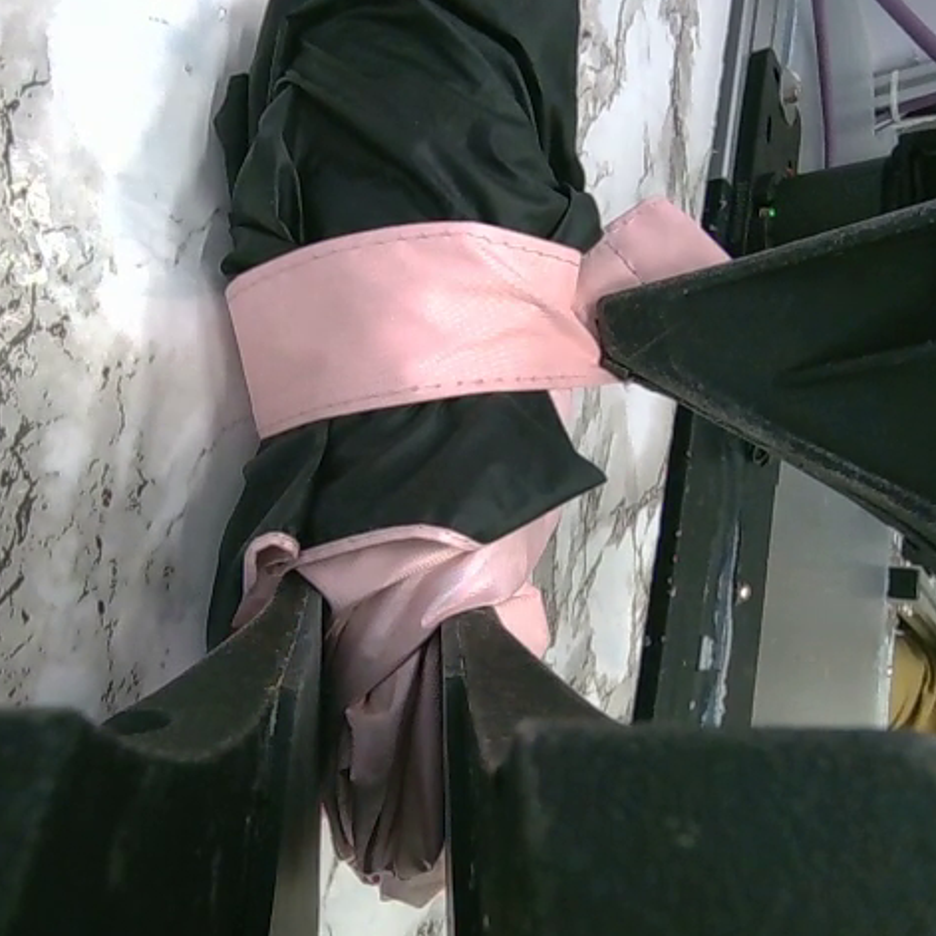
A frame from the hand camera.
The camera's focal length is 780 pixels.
The umbrella at (416, 223) is located 0.06 metres from the end effector's fingertips.
